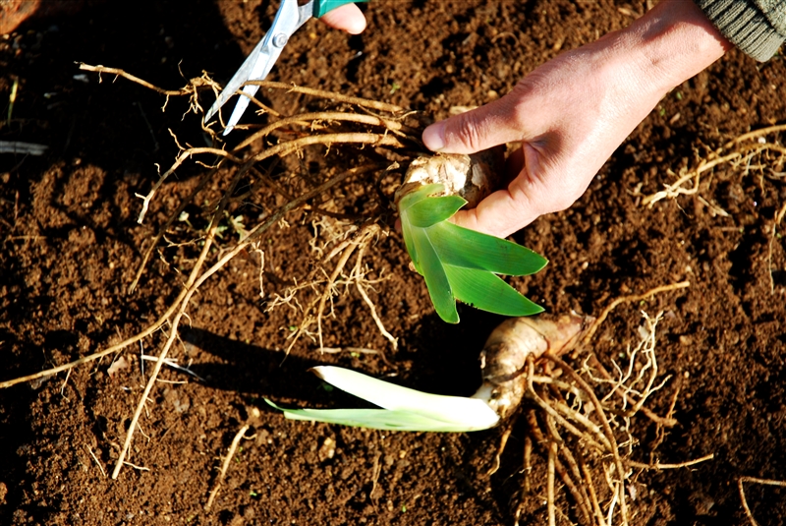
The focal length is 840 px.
Jaw opening for the white root seen at (517, 353) in mm? Roughly is fine.
Answer:
44 millimetres
Jaw opening for the green leaf blade seen at (483, 251) in mm? Roughly is fine.
Answer:
19 millimetres
What is the longest measurement of the green plant shoot seen at (395, 407) in mm? Roughly is fine.
Answer:
136 millimetres
What length does the root seen at (225, 466) have in mm? Roughly is fine.
Answer:
62 millimetres
